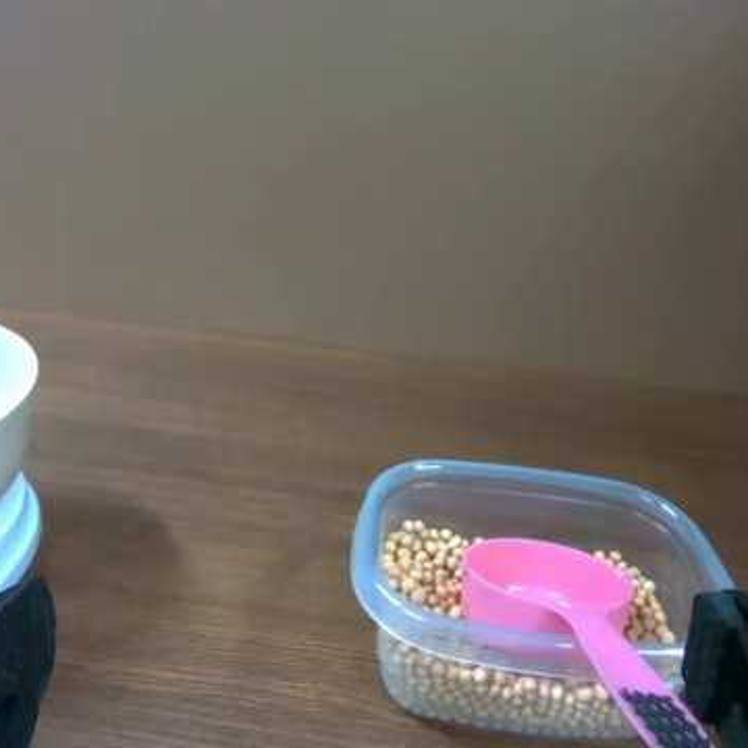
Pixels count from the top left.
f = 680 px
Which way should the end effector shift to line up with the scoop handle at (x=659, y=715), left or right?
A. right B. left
A.
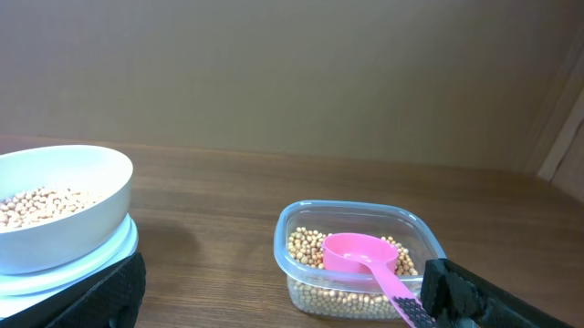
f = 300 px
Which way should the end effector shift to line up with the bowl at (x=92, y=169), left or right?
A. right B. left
B.
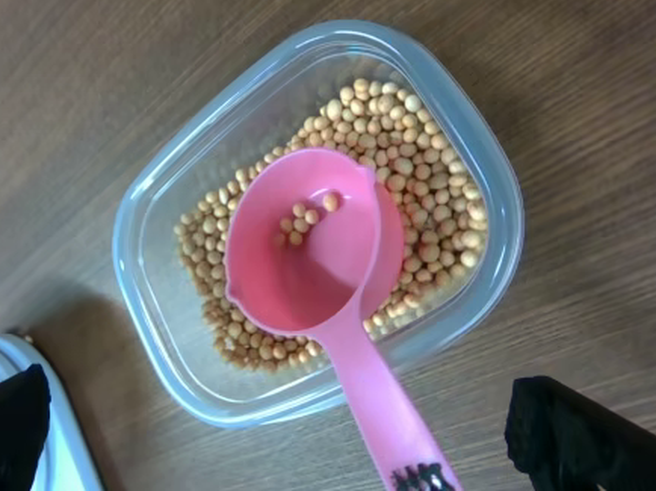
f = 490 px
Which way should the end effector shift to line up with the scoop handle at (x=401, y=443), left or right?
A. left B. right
B.
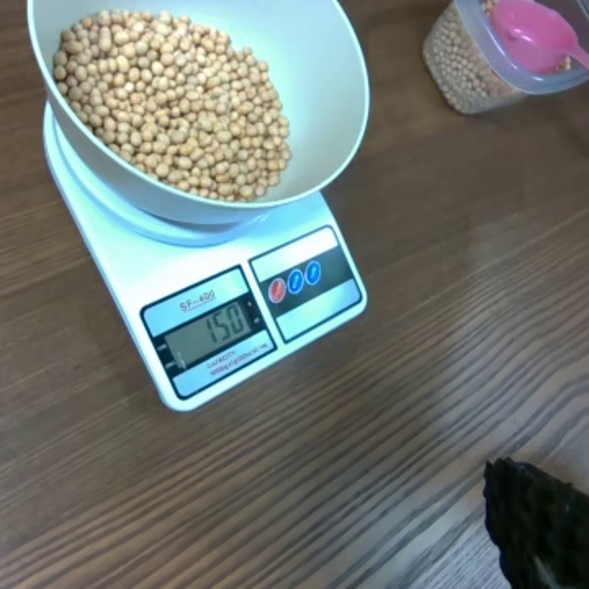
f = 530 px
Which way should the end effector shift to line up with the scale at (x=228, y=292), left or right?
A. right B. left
B.
